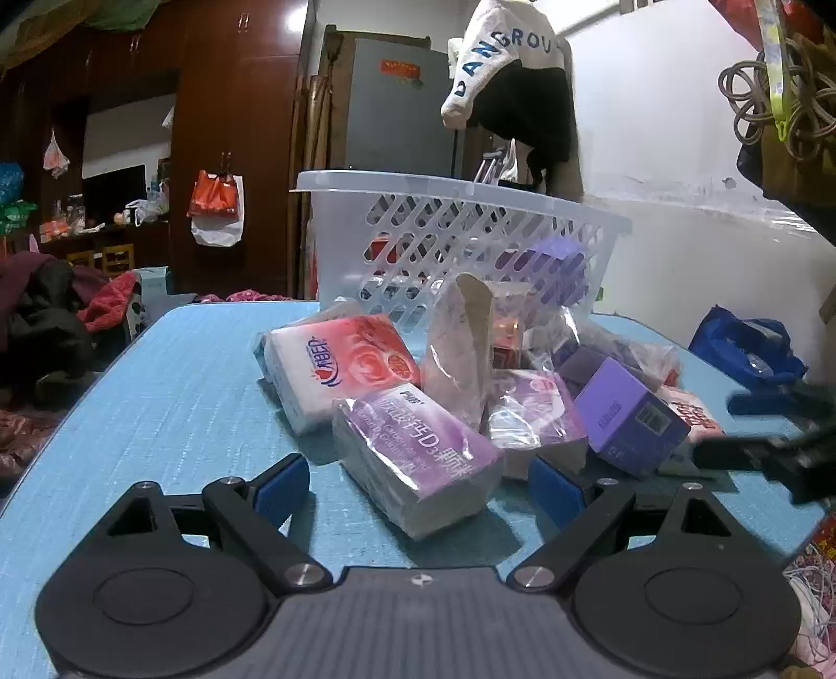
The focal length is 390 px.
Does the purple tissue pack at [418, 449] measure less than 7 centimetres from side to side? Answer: Yes
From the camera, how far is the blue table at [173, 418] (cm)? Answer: 18.3 centimetres
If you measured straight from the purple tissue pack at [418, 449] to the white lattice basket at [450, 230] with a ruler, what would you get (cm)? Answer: 17.6 centimetres
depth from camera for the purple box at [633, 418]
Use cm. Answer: 14.7 centimetres
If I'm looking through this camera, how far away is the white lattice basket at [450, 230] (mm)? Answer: 254 millimetres
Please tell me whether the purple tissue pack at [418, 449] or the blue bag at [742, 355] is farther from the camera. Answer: The blue bag
